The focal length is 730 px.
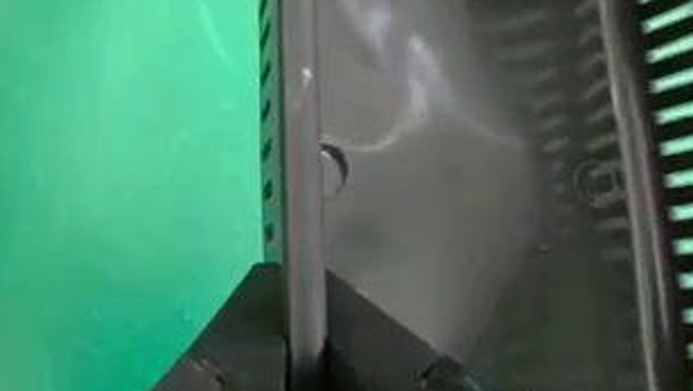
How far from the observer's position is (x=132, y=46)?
0.934 ft

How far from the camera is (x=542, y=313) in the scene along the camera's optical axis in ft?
0.608

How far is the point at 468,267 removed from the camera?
0.180m

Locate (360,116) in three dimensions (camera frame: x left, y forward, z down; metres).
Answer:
(-0.002, 0.178, -0.019)

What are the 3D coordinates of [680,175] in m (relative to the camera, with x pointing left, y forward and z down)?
(-0.082, 0.201, -0.006)

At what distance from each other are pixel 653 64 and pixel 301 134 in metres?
0.143

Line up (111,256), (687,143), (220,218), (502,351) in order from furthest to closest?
(220,218) > (111,256) > (687,143) > (502,351)

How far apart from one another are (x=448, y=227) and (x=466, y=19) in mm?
57

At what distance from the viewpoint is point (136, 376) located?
0.236 metres

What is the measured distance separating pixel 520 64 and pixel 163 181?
0.444 feet

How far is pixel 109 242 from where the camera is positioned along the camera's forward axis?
0.819 feet

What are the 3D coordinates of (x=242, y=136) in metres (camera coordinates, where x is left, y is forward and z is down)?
(0.043, 0.292, -0.024)

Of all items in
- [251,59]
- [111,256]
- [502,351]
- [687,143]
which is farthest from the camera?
[251,59]

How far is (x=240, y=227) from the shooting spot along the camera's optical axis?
27.6 cm

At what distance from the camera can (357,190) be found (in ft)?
0.566

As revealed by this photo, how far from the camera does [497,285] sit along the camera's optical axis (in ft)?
0.597

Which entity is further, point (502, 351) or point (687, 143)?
point (687, 143)

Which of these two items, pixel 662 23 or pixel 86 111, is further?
pixel 86 111

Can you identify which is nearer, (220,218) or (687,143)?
(687,143)

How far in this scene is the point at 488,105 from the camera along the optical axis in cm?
19.4

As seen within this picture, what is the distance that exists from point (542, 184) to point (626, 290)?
0.033m

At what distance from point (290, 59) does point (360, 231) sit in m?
0.075
